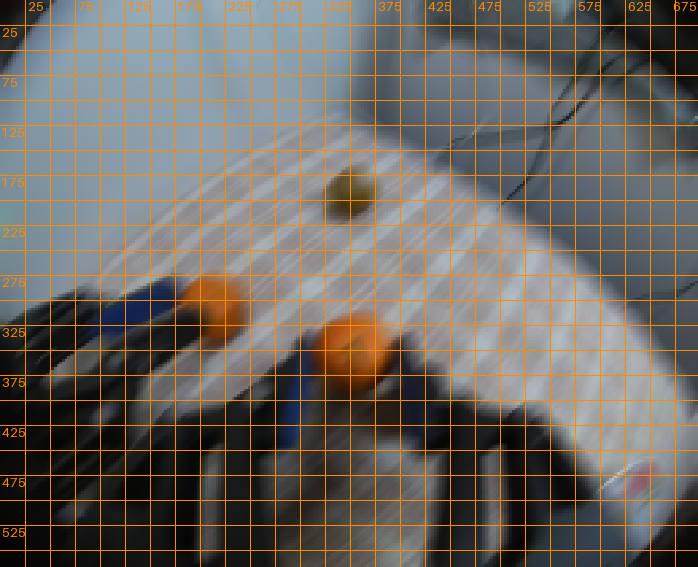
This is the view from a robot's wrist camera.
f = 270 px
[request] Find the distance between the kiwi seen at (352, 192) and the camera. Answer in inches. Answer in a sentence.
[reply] In camera coordinates, the kiwi seen at (352, 192) has a depth of 6.8 in.
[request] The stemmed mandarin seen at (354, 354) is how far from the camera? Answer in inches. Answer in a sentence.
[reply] Measured from the camera, the stemmed mandarin seen at (354, 354) is 4.2 in away.
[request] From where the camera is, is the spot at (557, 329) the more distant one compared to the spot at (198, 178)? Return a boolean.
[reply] False
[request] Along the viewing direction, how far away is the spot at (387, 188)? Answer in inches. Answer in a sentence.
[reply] From the viewpoint of this photo, the spot at (387, 188) is 8.1 in away.
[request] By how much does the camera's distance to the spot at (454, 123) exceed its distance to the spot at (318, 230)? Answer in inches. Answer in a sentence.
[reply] Along the depth axis, the spot at (454, 123) lies beyond the spot at (318, 230) by 4.9 in.
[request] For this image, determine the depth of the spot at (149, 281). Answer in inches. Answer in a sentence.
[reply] The photo places the spot at (149, 281) at a depth of 6.4 in.
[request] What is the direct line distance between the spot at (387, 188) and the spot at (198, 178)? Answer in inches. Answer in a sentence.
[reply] The spot at (198, 178) lies at a distance from the spot at (387, 188) of about 7.1 in.
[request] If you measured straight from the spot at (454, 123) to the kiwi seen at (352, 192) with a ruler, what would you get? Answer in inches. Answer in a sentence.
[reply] The direct distance between the spot at (454, 123) and the kiwi seen at (352, 192) works out to 9.8 in.
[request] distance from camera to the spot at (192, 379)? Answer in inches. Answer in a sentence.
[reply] In this image, the depth of the spot at (192, 379) is roughly 5.0 in.
